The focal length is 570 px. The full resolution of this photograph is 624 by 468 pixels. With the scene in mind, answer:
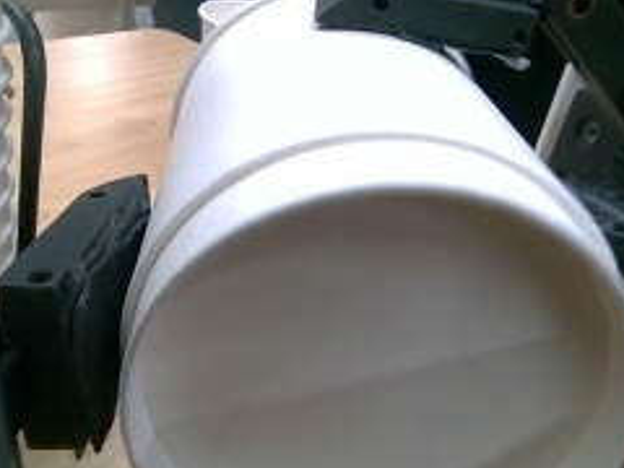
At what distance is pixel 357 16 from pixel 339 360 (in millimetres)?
53

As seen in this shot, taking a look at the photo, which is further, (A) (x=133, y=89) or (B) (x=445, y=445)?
(A) (x=133, y=89)

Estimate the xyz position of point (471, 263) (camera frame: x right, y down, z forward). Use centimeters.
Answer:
(1.9, 0.3, 6.8)

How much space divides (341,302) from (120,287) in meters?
0.04

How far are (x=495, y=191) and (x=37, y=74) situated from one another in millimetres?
159

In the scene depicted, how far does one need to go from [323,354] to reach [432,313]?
0.049 ft

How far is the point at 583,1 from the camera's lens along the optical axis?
98 mm

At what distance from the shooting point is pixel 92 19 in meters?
1.79

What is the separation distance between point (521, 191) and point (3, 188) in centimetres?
17.7

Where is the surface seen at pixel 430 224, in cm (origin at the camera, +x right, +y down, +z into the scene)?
(1.4, -0.1, 6.5)

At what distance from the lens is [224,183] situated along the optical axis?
6.7 centimetres

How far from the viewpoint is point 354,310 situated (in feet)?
0.23

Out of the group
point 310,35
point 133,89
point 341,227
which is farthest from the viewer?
point 133,89

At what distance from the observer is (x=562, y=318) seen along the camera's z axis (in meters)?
0.07

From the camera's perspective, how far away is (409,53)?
94mm

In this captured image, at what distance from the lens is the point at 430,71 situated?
7.9cm

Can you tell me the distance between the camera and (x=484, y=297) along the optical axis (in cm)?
7.0

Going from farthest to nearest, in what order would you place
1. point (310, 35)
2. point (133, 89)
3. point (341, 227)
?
point (133, 89), point (310, 35), point (341, 227)

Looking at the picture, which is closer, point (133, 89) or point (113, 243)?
point (113, 243)

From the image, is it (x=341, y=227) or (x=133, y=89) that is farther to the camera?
(x=133, y=89)

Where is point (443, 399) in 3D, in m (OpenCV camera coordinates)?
(0.017, 0.022, 0.077)

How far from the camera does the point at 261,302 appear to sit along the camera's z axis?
2.76 inches

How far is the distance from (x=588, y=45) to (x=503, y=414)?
0.07 meters
